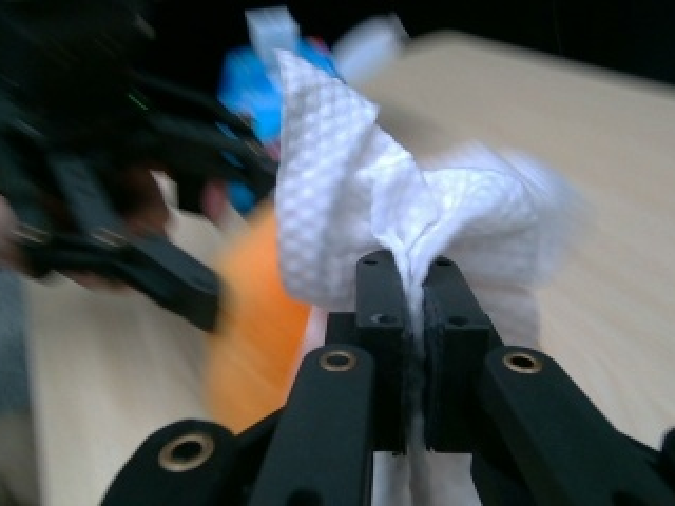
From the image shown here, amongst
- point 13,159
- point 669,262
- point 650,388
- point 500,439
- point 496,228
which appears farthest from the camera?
point 669,262

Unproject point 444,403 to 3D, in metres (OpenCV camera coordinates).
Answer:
(0.018, 0.025, 0.075)

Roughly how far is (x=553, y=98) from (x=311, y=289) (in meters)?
0.47

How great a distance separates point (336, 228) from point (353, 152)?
1.8cm

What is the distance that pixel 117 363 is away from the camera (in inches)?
10.53

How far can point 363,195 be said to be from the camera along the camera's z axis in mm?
102

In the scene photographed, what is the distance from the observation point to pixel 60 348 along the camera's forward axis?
283 millimetres

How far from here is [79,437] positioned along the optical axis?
233 millimetres

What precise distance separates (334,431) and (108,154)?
0.18m

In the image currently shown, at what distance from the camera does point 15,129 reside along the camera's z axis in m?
0.17

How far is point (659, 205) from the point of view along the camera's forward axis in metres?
0.32

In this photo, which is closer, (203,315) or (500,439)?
(500,439)

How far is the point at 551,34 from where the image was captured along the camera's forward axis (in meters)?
1.44

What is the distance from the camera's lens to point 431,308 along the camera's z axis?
0.08 meters

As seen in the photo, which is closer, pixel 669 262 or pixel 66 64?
pixel 66 64

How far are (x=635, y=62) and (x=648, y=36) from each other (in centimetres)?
7.4

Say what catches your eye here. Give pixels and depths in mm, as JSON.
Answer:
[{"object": "white wipe", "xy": [374, 199], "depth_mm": 99}]

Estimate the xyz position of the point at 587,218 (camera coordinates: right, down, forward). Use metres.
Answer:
(0.177, -0.025, 0.316)
